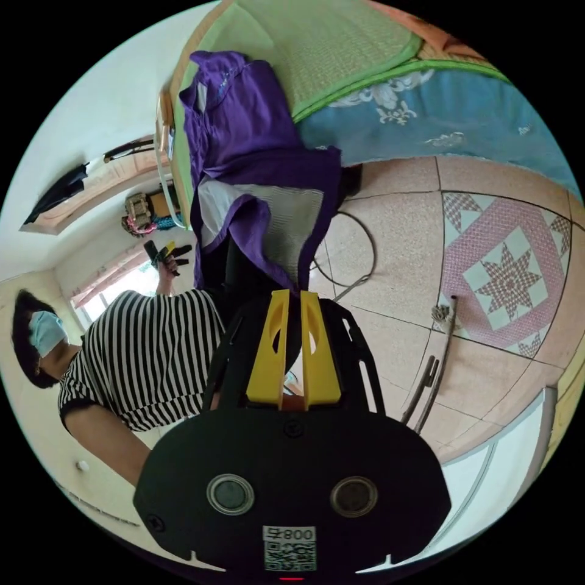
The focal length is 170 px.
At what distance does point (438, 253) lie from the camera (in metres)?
0.570

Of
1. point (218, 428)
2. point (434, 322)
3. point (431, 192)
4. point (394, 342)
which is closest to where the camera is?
point (218, 428)

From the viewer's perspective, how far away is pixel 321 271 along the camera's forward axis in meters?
1.178

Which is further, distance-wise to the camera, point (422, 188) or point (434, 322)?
point (434, 322)

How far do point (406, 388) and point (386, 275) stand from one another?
3.006 ft

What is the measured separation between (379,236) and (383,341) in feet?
2.248

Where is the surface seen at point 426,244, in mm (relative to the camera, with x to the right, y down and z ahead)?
(568, -230, 597)

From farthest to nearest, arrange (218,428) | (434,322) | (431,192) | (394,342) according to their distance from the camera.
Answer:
(394,342), (434,322), (431,192), (218,428)

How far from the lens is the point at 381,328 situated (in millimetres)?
1010

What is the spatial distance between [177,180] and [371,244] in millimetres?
1303

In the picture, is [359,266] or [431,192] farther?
[359,266]

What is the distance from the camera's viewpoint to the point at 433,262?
0.606 metres

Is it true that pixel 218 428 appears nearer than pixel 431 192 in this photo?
Yes

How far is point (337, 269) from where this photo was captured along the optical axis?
106.9cm

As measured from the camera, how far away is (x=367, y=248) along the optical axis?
2.758 ft

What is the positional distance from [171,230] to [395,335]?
12.727 ft

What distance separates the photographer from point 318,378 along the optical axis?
66 mm

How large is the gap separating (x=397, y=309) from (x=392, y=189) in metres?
0.622

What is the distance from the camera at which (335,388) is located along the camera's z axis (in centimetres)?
6.2

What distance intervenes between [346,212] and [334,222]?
10.2cm

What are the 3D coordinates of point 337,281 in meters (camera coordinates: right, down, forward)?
(0.279, -0.101, 1.119)

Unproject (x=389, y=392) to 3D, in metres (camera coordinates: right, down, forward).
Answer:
(0.809, 0.827, 1.214)

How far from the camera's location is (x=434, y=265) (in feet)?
1.992
